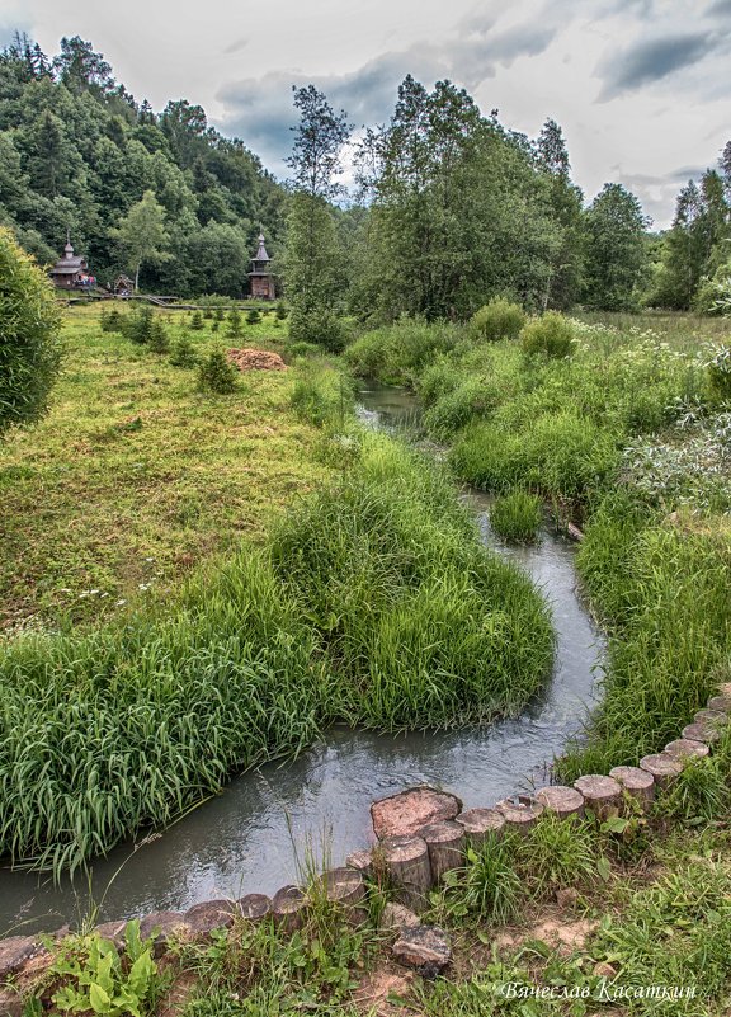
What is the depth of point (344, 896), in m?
2.736
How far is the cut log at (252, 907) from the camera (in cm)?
269.1
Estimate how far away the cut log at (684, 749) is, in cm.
344.5
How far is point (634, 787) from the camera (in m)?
3.213
